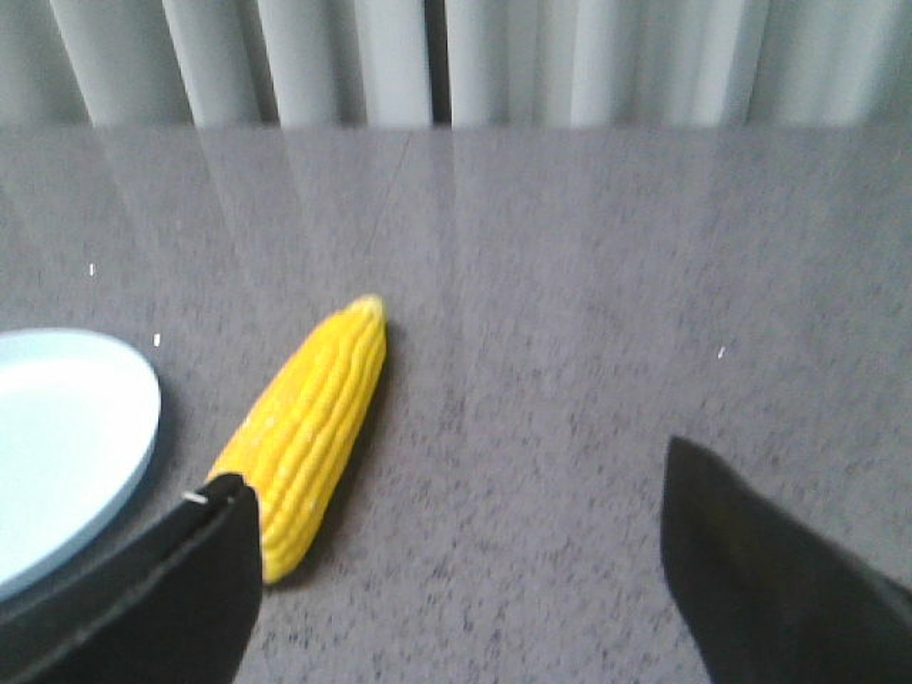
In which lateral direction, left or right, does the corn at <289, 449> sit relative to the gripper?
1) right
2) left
2)
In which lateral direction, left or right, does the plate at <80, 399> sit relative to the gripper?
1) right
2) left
2)
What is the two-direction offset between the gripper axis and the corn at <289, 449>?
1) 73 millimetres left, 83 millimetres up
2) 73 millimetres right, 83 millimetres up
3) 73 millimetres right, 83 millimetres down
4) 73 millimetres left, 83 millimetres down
4)
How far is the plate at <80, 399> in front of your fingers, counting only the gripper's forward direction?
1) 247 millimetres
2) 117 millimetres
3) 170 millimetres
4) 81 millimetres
1)
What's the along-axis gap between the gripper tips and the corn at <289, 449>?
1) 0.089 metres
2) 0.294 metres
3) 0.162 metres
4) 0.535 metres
3)
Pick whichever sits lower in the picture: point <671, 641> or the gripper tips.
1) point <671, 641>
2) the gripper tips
1)
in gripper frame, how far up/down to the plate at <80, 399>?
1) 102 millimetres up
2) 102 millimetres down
2)
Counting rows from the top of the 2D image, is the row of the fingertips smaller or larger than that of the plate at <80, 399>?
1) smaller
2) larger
2)
